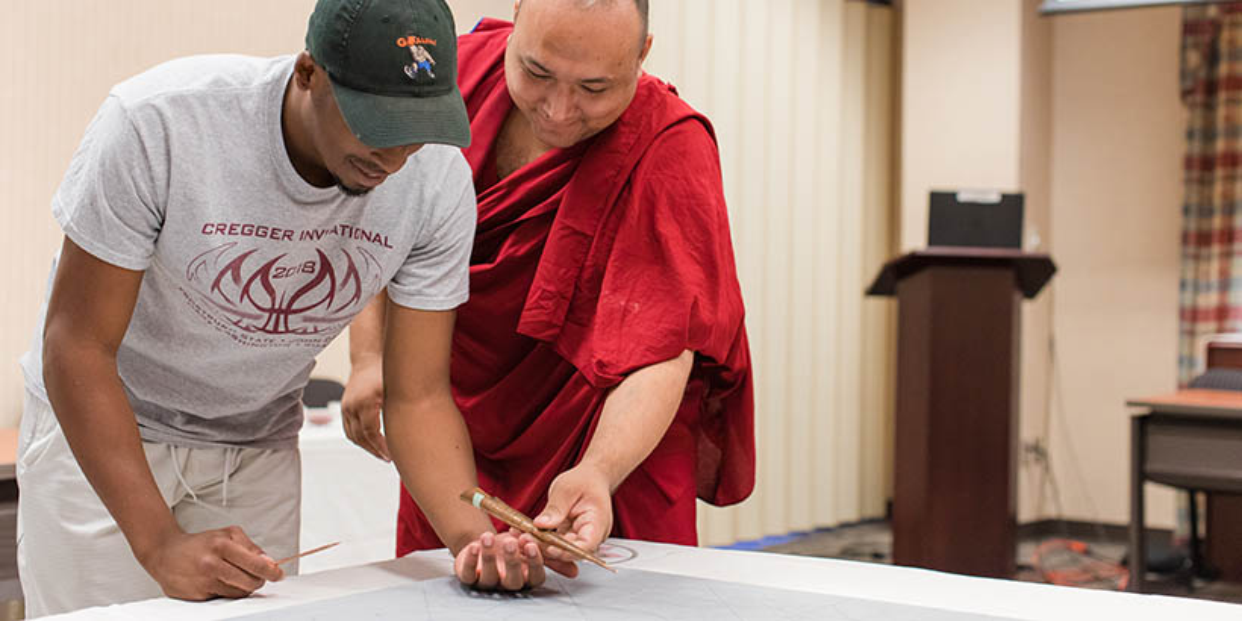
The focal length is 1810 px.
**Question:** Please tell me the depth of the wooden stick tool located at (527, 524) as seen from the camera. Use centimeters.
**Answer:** 268.8 cm.

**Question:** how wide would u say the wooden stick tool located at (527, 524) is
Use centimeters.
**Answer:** 2.2 cm.

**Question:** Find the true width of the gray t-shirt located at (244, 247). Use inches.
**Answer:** 23.7 in.

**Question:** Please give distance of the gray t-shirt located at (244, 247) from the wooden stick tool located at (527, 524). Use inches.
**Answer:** 23.2 in.

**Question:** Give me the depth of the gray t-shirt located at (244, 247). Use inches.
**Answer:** 106.5 in.

